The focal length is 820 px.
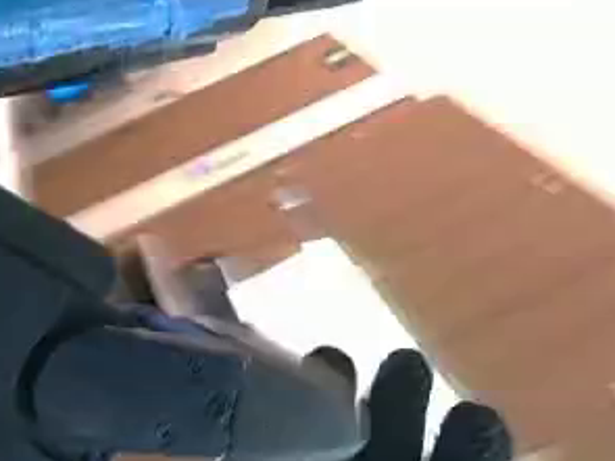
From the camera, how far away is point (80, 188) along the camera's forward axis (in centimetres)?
400.2

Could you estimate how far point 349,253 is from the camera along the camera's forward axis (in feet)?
10.131

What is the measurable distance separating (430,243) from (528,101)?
42.83 inches

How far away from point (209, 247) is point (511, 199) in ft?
3.937

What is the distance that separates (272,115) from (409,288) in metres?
1.593

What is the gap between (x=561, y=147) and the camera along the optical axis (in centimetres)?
350.9

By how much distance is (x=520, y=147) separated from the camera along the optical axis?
3375 mm

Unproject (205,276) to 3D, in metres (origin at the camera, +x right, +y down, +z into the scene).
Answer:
(-0.400, 0.176, 3.189)

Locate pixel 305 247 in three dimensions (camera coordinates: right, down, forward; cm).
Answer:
(-1.0, 6.2, 319.6)

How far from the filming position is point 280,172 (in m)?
3.644

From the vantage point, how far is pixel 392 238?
308.7 cm

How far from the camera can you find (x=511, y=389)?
7.950 ft

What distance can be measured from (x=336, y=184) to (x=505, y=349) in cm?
117.3

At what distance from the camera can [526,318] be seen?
2.621 meters

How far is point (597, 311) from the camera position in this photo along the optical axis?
8.467 feet

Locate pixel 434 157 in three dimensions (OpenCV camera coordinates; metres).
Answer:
(0.531, -0.309, 3.456)

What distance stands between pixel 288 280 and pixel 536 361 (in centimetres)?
98.3
